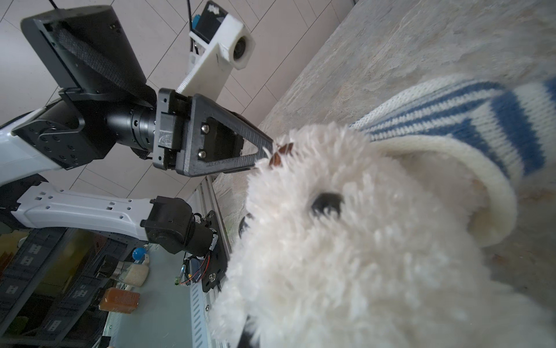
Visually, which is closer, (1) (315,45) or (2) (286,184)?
(2) (286,184)

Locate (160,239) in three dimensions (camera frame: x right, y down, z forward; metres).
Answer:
(-0.197, 0.089, 0.361)

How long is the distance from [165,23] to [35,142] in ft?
1.545

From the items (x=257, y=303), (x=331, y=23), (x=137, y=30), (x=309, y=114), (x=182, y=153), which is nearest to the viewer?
(x=257, y=303)

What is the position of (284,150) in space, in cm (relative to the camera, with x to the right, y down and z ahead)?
(0.7, -1.5, 8.5)

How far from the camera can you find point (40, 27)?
15.6 cm

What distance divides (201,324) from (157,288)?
26.5 centimetres

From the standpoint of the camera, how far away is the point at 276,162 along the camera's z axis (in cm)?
8.4

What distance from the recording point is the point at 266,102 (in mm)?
684

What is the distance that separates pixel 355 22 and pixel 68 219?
765 mm

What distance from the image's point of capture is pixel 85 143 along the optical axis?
8.11 inches

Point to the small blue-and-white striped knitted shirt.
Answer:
(451,114)

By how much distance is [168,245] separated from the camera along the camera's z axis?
14.87 inches

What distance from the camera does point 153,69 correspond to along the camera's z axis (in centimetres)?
54.3

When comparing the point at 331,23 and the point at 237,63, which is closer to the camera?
the point at 237,63

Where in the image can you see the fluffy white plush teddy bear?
(331, 241)

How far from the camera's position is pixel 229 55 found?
0.593 ft

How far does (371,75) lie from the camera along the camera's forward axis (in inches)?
15.05

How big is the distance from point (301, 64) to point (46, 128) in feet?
2.192
